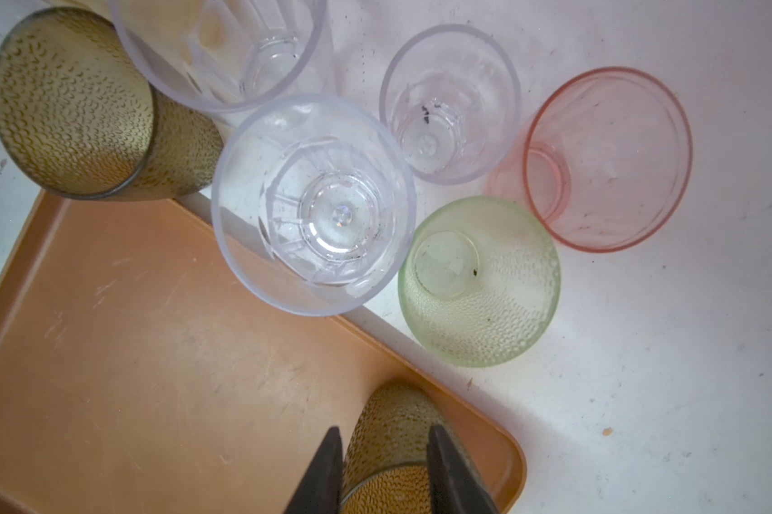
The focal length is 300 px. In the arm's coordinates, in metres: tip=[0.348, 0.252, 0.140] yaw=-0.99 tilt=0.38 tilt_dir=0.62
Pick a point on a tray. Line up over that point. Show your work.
Tray: at (154, 399)
Going straight down, the gripper lands at: (380, 327)
Error right in the picture: about -0.165 m
Error up in the picture: about -0.049 m
Picture right, in the arm's axes = (cos(yaw), sin(yaw)) = (cos(-0.99), sin(-0.99)) = (0.549, -0.836)
Picture up, in the arm's axes = (-sin(yaw), cos(yaw)) = (0.836, 0.549)
Move = error right * picture right + error up * picture up = -0.165 * (0.549, -0.836) + (-0.049) * (0.836, 0.549) = (-0.132, 0.111) m
New position = tip + move = (0.348, 0.252) + (-0.132, 0.111) = (0.216, 0.363) m
Distance to move = sqrt((-0.132)^2 + 0.111^2) = 0.172 m
Lined up before moving (within 0.02 m)? 0.172 >= 0.02, so no
